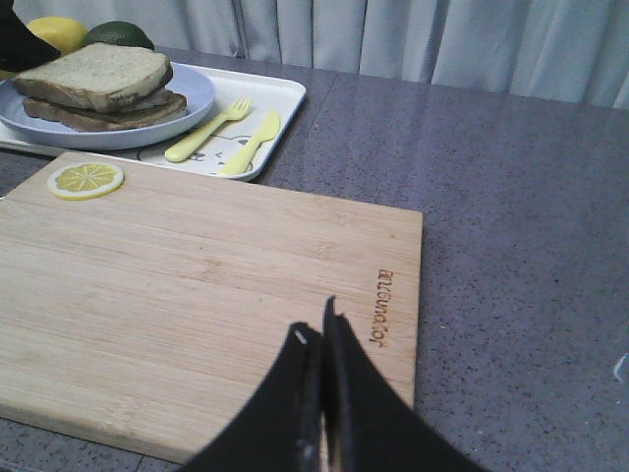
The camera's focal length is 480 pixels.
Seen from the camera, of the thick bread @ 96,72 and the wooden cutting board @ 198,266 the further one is the thick bread.
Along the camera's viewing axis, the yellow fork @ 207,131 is 52.0cm out.
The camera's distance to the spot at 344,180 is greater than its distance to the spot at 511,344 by 15.7cm.
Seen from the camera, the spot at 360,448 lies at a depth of 6.6cm.
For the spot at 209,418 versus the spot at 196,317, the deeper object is the spot at 196,317.
